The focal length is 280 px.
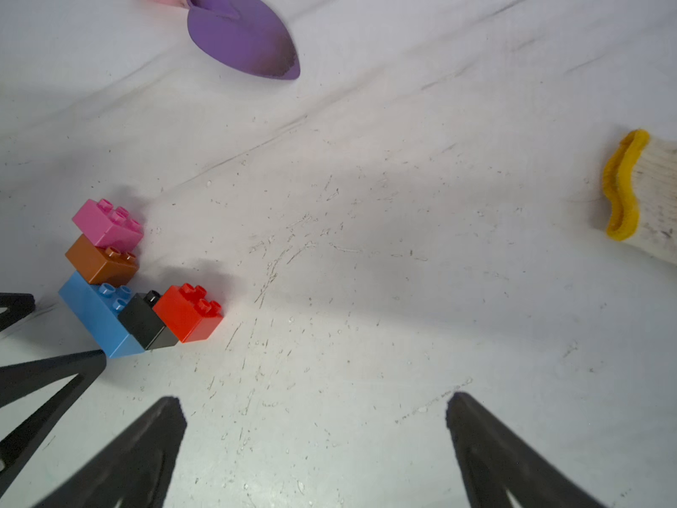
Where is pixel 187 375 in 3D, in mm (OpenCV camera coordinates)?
(-110, 82, 198)

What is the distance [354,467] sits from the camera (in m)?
0.184

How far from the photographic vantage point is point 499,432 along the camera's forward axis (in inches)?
3.07

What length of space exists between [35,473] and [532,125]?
0.433m

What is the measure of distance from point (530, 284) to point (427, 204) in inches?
3.21

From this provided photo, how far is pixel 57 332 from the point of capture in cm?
20.7

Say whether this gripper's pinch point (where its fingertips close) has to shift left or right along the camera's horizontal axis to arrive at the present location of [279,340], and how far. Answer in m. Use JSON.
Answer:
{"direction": "left", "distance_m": 0.034}

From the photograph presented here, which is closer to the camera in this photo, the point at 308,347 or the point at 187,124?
the point at 308,347

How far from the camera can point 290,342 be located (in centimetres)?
20.0

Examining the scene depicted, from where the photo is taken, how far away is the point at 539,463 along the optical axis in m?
0.069

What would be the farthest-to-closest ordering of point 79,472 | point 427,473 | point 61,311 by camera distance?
point 61,311 → point 427,473 → point 79,472

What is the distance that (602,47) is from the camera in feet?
0.758

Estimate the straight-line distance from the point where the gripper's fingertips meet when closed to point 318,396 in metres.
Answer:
0.105

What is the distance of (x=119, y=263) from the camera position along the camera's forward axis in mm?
193

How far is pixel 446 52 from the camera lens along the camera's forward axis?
0.778 feet

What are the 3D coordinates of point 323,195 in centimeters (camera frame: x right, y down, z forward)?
(-1.3, -4.2, 21.9)

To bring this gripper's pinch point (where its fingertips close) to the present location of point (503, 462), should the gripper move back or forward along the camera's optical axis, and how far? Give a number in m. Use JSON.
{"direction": "back", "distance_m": 0.022}

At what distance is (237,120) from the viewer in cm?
23.5

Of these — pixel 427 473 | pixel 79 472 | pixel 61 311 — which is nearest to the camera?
pixel 79 472

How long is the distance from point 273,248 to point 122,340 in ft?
0.373

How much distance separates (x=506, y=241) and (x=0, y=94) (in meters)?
0.487

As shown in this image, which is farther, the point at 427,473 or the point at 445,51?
the point at 445,51

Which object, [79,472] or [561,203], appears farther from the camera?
[561,203]

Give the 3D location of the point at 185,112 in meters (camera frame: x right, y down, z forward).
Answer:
(-0.137, -0.118, 0.240)

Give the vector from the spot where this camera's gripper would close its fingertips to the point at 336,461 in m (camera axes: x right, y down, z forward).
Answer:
(0.007, 0.074, 0.089)

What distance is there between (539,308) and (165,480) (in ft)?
0.712
